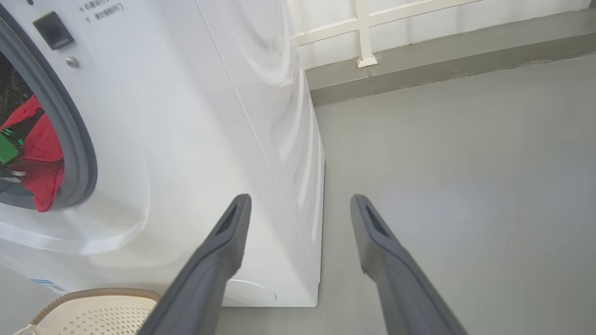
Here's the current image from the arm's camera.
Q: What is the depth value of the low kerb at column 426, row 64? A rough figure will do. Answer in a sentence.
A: It's about 79 cm away.
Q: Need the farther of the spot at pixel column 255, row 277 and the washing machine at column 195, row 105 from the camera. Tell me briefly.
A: Farther: the spot at pixel column 255, row 277
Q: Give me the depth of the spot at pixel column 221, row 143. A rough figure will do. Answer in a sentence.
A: The spot at pixel column 221, row 143 sits about 19 cm away.
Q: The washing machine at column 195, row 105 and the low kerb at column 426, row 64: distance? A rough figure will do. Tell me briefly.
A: Best guess: 84 cm.
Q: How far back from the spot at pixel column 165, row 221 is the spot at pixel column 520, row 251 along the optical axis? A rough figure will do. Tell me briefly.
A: 11 cm farther.
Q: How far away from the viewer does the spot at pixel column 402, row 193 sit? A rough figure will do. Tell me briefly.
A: Close to 53 cm.
